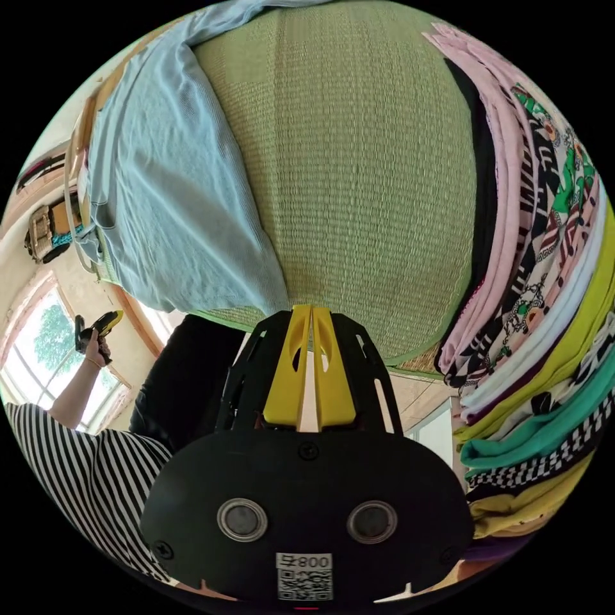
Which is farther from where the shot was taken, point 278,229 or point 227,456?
point 278,229

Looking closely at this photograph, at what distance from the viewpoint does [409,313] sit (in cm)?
18.3

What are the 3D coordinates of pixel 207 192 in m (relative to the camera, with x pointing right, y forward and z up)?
(-0.123, 0.169, 0.144)

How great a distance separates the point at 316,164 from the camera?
0.130m

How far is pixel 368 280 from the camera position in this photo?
7.05 inches

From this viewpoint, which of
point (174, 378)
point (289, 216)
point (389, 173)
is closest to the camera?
point (389, 173)

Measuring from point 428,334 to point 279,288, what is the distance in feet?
0.619

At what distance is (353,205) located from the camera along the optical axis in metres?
0.143

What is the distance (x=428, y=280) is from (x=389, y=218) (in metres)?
0.071

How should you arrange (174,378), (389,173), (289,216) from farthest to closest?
(174,378) > (289,216) > (389,173)

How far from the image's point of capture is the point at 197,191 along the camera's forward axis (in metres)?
0.170

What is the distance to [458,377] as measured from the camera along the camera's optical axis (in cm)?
15.4

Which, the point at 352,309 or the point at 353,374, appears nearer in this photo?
the point at 353,374

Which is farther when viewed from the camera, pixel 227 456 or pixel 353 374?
pixel 353 374

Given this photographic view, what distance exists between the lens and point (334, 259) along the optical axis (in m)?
0.179

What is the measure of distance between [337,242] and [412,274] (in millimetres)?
81

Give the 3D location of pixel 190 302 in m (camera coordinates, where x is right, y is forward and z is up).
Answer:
(-0.220, 0.290, 0.017)

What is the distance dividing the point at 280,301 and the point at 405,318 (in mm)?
152

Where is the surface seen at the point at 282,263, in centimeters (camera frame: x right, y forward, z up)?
(-3.2, 19.9, 5.5)

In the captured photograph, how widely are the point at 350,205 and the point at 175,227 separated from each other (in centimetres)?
24.9

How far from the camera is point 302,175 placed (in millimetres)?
139

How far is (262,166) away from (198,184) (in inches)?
3.74

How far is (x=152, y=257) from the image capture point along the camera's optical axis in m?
0.264
